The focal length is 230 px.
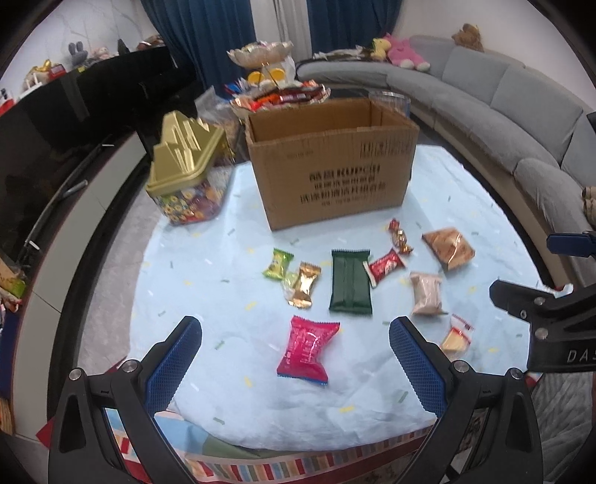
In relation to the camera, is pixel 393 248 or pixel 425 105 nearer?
pixel 393 248

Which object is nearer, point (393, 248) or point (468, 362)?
point (468, 362)

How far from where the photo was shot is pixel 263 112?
1.085 feet

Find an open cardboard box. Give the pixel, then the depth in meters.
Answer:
(332, 164), 0.277 meters

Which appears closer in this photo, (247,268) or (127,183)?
(247,268)

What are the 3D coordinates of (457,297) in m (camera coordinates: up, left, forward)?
(-0.061, -0.222, 0.253)

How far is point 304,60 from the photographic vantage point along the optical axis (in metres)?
1.718

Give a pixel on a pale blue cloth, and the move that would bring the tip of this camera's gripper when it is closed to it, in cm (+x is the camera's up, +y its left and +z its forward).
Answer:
(209, 290), offset (-1.9, 12.3, 17.8)

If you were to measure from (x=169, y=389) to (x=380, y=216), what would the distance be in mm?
364

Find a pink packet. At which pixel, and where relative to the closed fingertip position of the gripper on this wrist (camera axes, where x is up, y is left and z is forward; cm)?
(308, 349), offset (-6.3, -1.4, 8.9)

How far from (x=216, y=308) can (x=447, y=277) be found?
32.6 cm

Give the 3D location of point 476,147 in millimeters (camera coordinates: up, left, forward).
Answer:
(522, -901, 779)

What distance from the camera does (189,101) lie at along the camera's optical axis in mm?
1642

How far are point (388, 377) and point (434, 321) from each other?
9.3 centimetres

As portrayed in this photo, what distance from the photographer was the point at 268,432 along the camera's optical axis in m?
0.189

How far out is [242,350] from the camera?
0.830ft

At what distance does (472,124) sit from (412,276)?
104.3 centimetres

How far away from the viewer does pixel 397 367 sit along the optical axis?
0.216 meters

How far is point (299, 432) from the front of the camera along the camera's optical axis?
188mm

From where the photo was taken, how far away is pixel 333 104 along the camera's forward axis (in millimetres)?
336
